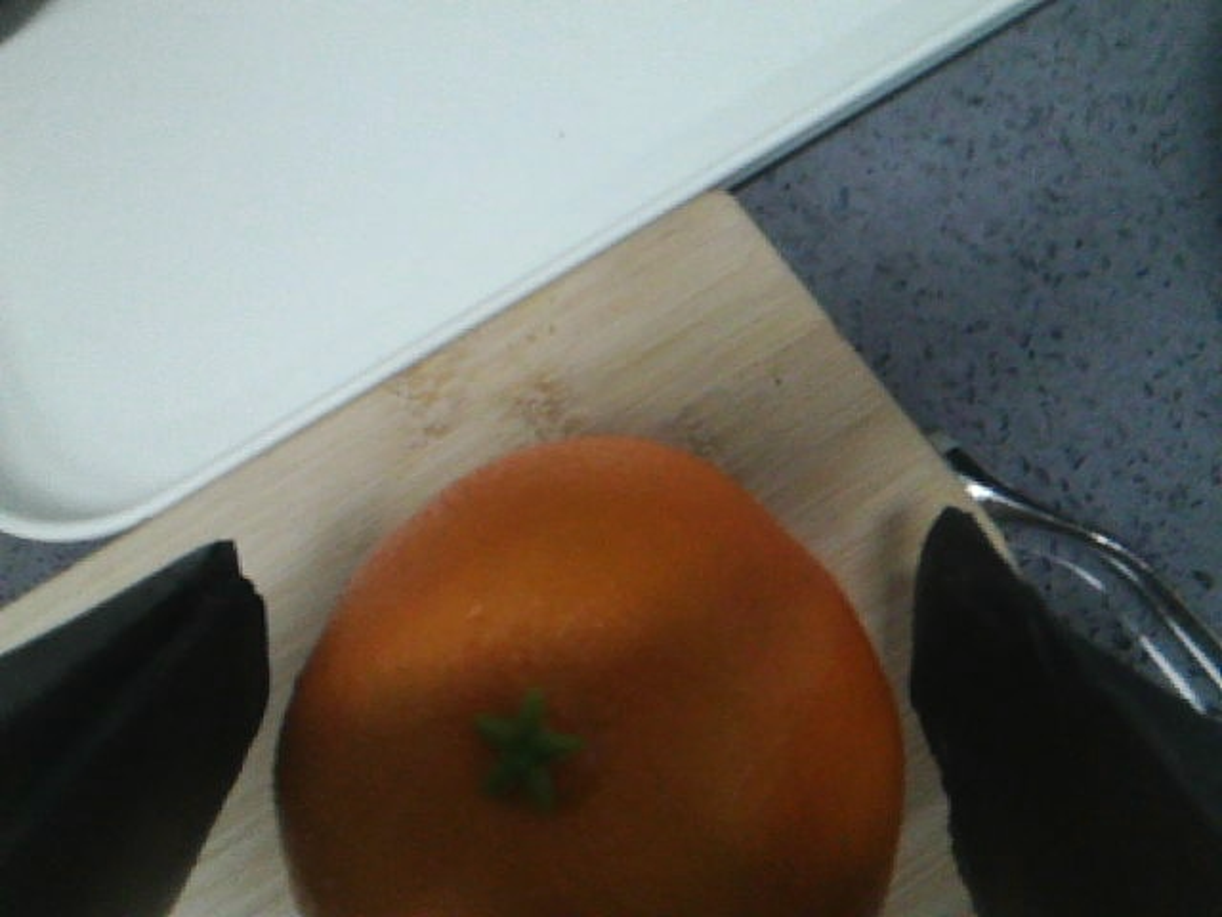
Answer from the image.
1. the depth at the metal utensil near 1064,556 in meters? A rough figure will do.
0.16 metres.
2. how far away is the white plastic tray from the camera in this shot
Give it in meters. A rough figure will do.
0.20 metres.
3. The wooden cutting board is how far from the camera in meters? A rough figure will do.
0.16 metres.
